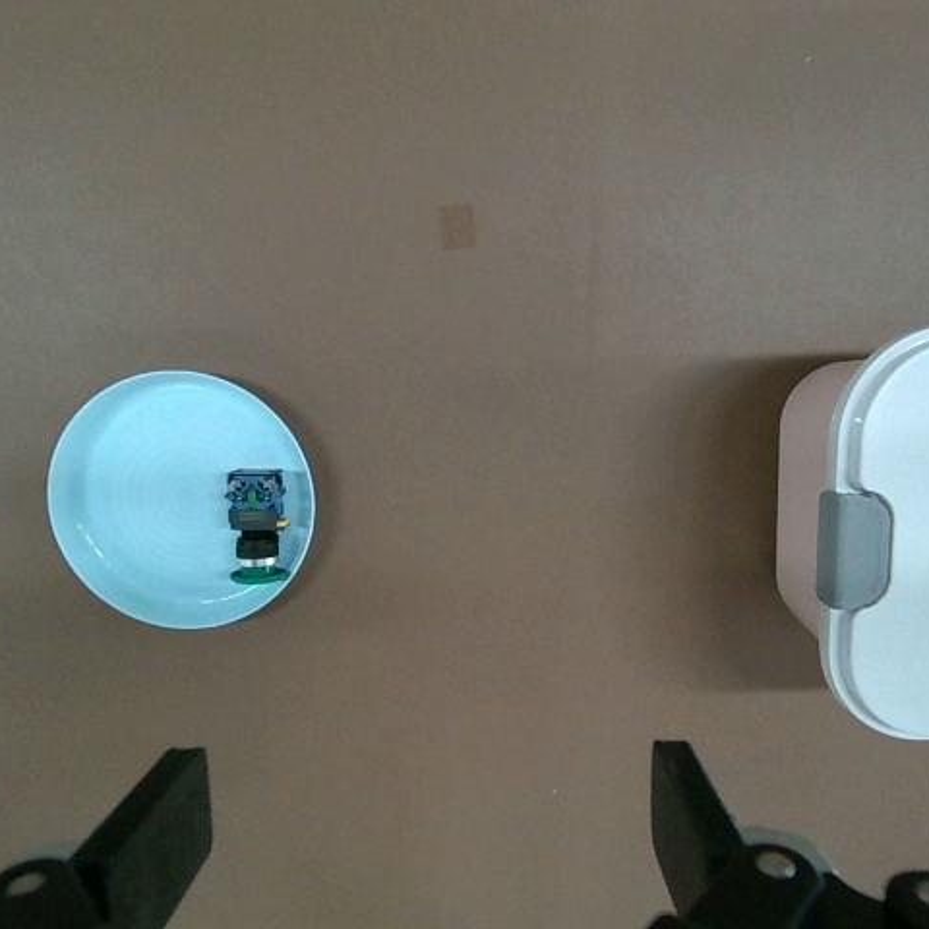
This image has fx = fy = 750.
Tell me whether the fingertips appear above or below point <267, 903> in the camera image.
above

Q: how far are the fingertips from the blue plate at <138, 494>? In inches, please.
17.3

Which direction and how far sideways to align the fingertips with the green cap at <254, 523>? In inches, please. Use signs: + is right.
-5.7

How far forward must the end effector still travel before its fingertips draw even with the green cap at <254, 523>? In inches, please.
13.7

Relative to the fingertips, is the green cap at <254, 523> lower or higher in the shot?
higher

